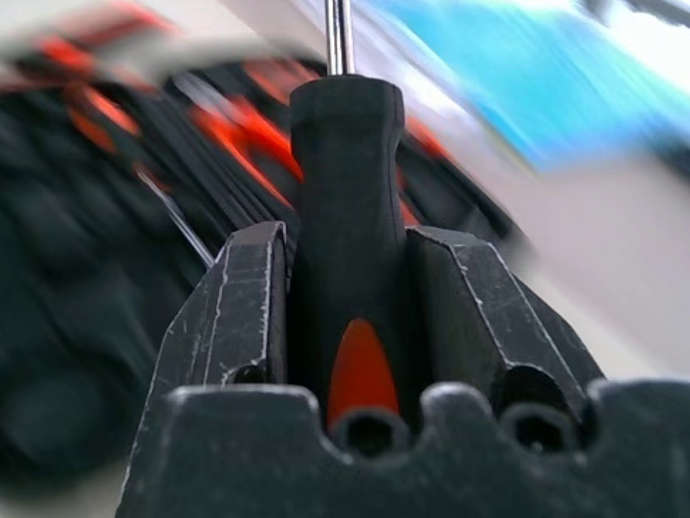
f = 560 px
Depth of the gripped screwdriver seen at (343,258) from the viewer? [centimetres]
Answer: 9.5 centimeters
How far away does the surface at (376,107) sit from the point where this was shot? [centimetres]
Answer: 10.5 centimeters
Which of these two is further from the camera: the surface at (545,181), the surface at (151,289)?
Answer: the surface at (545,181)
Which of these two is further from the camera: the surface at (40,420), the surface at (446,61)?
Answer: the surface at (446,61)
